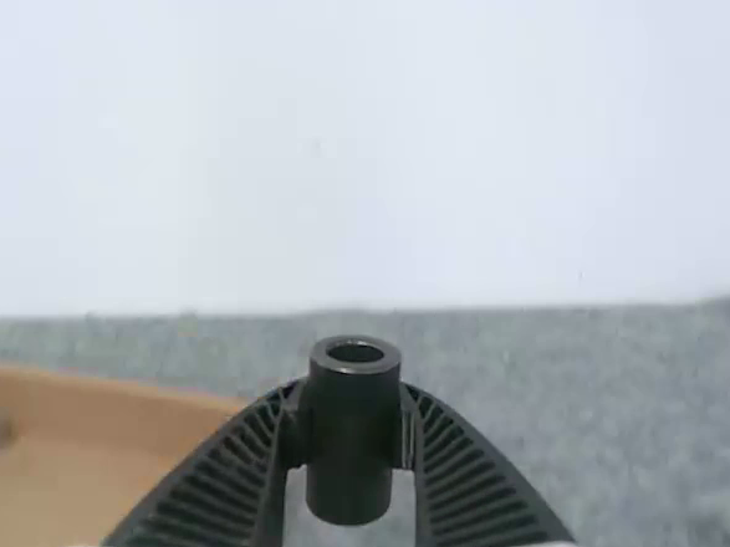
- Which is nearer to the camera, would you say: point [478, 235] or point [459, 40]?
- Point [459, 40].
- How far away does point [189, 76] sit from the point where this was shot?
- 36.2 centimeters.
- When you look at this picture and think about how far things are from the camera, which would you say is nearer, point [172, 259] or point [662, 213]?
- Point [172, 259].
- Now determine: point [220, 475] or point [205, 180], which is farther from the camera?
- Point [205, 180].
- Determine the distance from point [172, 259] to point [220, 475].
- 34.5 centimeters.
- Not the pixel distance, the real one: how far is point [189, 76] from point [662, 213]?
- 41.9 centimeters.
- Straight-line distance, point [478, 235] to point [205, 180]?
- 22.7 centimeters.
